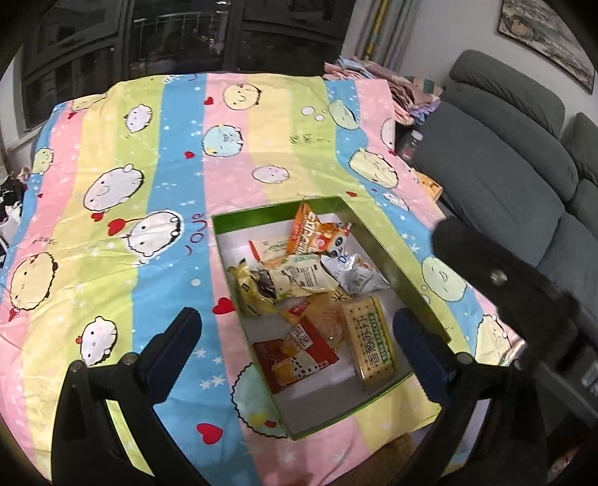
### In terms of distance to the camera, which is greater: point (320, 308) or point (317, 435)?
Point (320, 308)

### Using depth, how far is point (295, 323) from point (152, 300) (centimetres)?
18.9 centimetres

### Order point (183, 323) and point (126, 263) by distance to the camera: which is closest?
Point (183, 323)

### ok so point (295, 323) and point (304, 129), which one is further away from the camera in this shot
Point (304, 129)

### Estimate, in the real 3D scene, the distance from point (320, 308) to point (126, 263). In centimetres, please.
29.1 centimetres

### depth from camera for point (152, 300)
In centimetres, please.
25.0 centimetres

